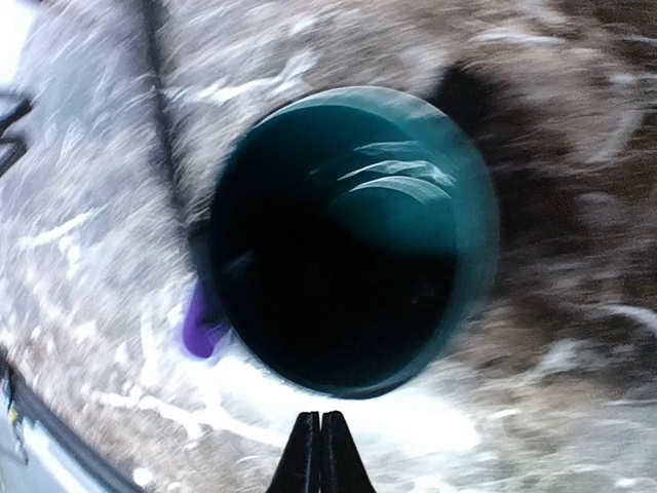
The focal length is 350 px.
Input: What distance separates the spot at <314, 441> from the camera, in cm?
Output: about 7.6 centimeters
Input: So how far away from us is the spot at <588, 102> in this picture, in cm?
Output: about 13.2 centimeters
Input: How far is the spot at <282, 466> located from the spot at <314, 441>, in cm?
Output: about 1.3 centimeters
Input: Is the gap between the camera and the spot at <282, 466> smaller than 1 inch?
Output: no
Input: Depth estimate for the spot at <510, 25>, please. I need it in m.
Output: about 0.149 meters
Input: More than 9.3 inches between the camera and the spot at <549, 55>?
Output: no
